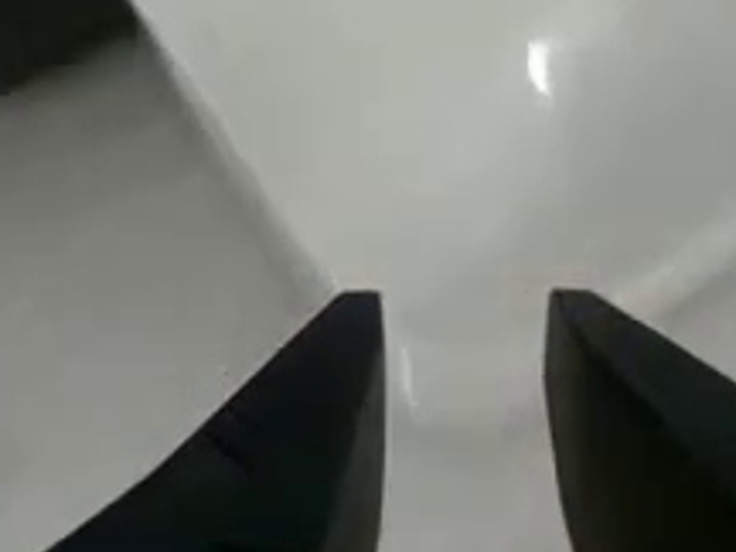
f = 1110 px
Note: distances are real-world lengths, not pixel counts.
> What distance is there between the point at (482, 182) and the point at (577, 260)?
1.3 inches
> Tell me the distance between the camera and the point at (8, 124).
11.7 inches
> Depth ordering question: the point at (717, 519) in front of the point at (107, 461) relative to the camera?
Yes
> Tell me the distance between the camera and the point at (202, 28).
8.7 inches
> Quick one: depth of the point at (577, 260)?
10.8 inches
> How far into the scene is the point at (482, 182), counting from the camera?
11.2 inches
> What depth does the camera see the point at (294, 393) at?
3.2 inches
> Give me the direct distance from the point at (717, 519) to the point at (107, 461).
8.3 inches
